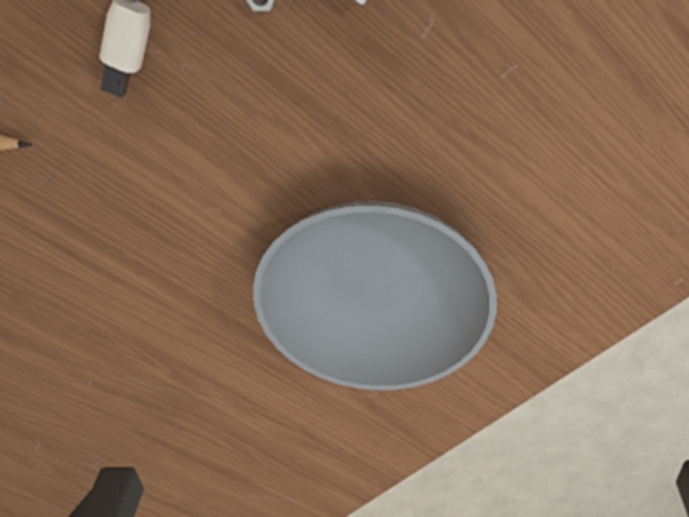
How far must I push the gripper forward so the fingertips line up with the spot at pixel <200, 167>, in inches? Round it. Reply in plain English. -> Moving straight along its axis, the tool tip reaches the level of the spot at pixel <200, 167> after 7 in.
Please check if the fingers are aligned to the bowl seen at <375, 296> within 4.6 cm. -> Nope.
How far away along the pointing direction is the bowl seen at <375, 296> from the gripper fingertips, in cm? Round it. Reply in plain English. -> The along-axis distance from the fingertips to the bowl seen at <375, 296> works out to 16 cm.
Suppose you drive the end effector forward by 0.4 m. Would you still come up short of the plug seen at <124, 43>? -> Nope.
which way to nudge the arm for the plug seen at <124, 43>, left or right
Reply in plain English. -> With the gripper as reference, the plug seen at <124, 43> sits to the left.
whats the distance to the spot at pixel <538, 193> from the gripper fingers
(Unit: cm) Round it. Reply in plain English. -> The spot at pixel <538, 193> sits 18 cm from the gripper's fingertips.
